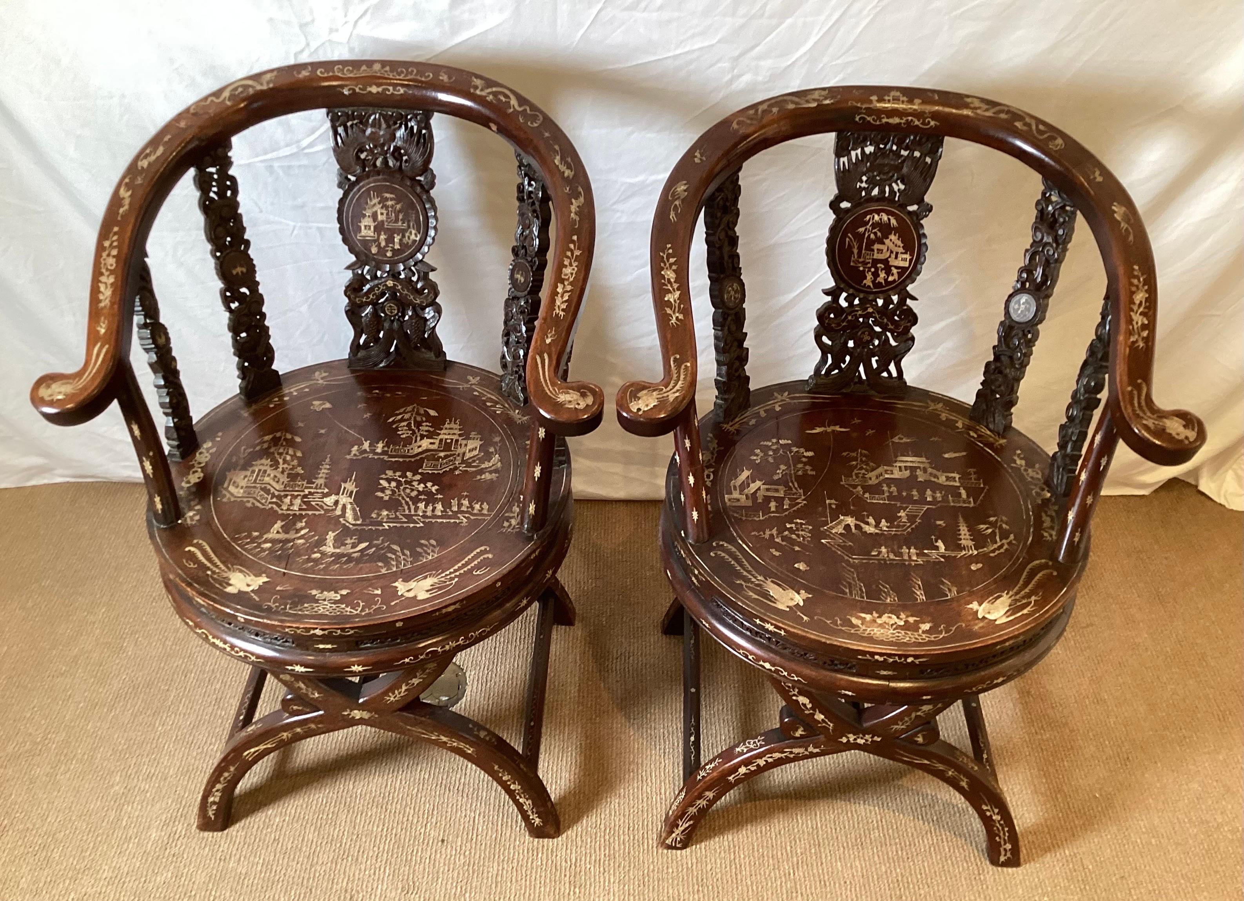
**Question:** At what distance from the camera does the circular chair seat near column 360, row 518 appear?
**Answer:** Around 1484 millimeters.

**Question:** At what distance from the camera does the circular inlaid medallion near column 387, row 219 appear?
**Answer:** Around 1610 millimeters.

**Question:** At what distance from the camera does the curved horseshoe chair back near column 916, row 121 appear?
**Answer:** Around 1487 millimeters.

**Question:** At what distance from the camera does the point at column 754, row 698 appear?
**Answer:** Around 1887 millimeters.

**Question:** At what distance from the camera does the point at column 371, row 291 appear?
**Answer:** Around 1659 millimeters.

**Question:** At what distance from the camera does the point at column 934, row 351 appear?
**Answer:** Around 1946 millimeters.

